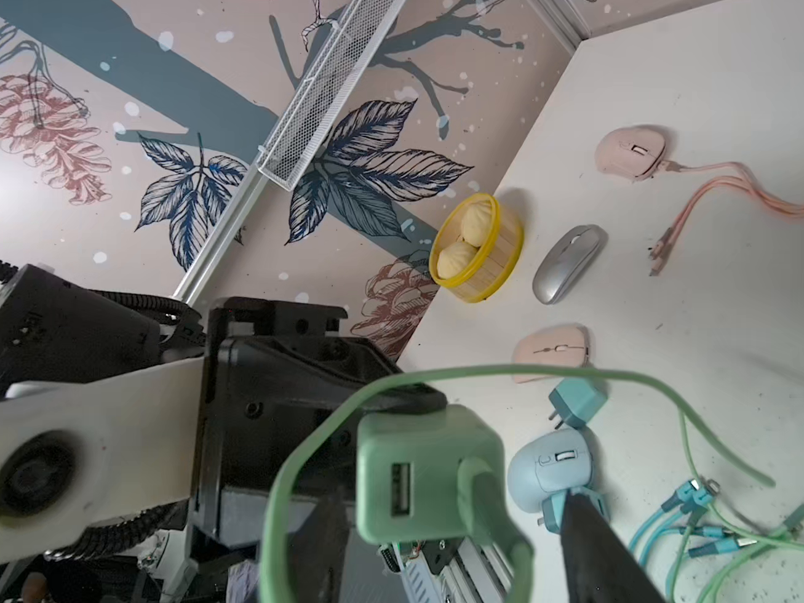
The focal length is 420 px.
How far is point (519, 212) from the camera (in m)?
0.71
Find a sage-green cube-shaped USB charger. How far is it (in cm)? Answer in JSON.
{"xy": [413, 448], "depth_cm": 10.9}
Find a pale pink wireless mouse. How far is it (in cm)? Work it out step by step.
Position in the image: (630, 151)
Opposite edges: (599, 143), (661, 158)
Apparent size = √((661 - 599)² + (158 - 143)²) = 64 px
True size ≈ 8.4 cm
Distance from the camera = focal length · true size / apparent size = 420 · 8.4 / 64 = 55.1 cm
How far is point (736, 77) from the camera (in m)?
0.49
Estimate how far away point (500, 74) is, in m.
0.81
